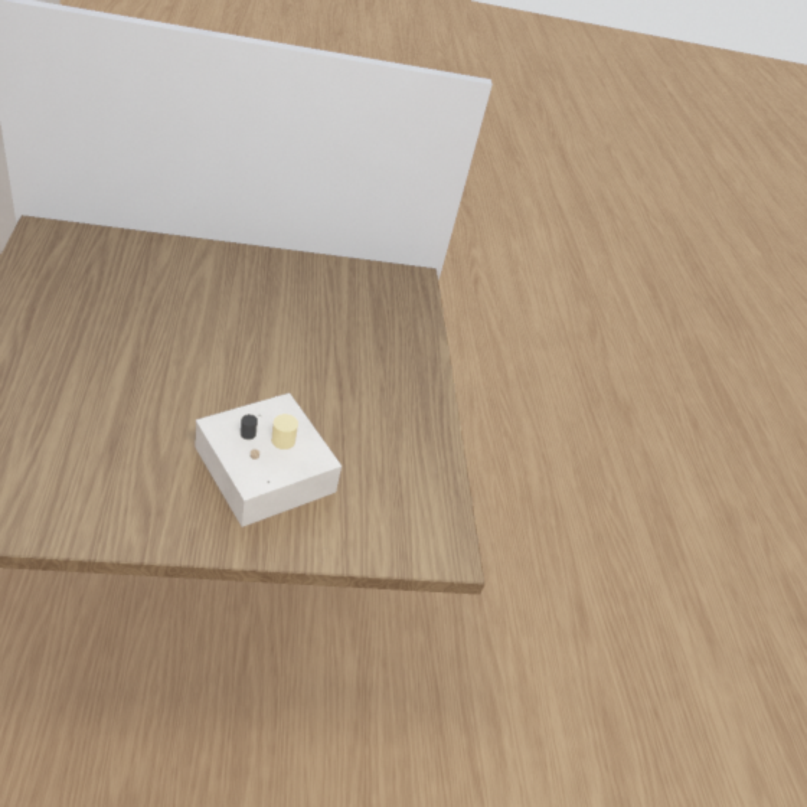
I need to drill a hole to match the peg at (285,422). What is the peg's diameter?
3.5cm
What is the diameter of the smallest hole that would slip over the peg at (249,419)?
2.3cm
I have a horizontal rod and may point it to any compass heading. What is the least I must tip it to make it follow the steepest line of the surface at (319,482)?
89°
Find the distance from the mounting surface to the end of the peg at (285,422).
3.7cm
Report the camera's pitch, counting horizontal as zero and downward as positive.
43°
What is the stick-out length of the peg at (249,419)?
2.9cm
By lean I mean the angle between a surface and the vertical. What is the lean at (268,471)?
90°
